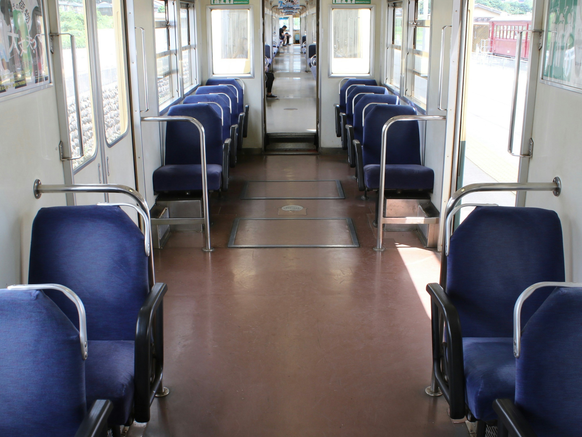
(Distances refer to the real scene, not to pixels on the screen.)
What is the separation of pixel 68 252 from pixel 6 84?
0.79m

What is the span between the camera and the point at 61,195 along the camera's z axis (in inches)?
129

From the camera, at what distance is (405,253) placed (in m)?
5.01

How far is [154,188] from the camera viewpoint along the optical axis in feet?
17.1

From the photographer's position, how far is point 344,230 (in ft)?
18.3

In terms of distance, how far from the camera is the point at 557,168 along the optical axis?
3.04m

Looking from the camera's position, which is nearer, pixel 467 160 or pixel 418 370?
pixel 418 370

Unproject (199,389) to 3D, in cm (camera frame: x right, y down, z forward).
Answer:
(-47, 87, 305)

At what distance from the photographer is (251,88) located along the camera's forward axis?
8.98 meters

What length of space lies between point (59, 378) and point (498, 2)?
187 inches

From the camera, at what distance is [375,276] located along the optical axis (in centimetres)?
454

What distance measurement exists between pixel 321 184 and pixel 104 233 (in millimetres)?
4838

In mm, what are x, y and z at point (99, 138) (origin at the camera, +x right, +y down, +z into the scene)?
(-1310, -550, 4068)

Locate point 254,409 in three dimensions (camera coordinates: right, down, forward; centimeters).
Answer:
(-18, 92, 289)

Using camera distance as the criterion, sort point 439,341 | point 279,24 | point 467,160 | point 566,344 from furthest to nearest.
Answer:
point 279,24 → point 467,160 → point 439,341 → point 566,344

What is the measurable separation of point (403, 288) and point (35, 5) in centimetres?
294

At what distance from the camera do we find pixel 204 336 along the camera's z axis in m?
3.60

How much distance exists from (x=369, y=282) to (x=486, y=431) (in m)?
2.01

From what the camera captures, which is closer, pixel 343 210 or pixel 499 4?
pixel 499 4

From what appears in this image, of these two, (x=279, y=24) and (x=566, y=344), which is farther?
(x=279, y=24)

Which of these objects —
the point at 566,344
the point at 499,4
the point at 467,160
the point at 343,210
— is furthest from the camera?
the point at 467,160

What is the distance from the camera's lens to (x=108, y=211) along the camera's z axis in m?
2.56

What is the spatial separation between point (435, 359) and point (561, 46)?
1.69 metres
